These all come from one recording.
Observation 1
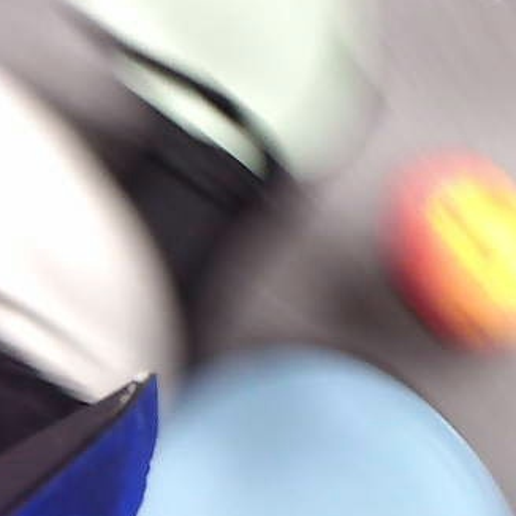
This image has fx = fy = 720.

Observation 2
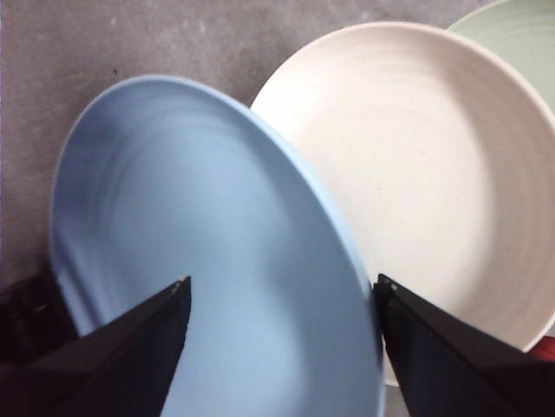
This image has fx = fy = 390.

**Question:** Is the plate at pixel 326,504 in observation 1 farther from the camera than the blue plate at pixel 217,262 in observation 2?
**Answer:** Yes.

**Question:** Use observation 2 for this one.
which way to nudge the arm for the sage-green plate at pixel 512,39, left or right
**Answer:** Right.

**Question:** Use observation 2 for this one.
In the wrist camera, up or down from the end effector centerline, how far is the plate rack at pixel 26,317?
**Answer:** Down: 2.7 inches.

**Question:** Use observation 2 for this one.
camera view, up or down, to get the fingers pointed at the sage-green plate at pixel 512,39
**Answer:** Up.

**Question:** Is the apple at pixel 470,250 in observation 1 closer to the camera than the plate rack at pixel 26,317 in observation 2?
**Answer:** No.

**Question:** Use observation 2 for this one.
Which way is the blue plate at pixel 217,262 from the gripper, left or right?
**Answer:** Left.

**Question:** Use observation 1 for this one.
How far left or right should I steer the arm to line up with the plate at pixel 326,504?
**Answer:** Left: 0.5 inches.

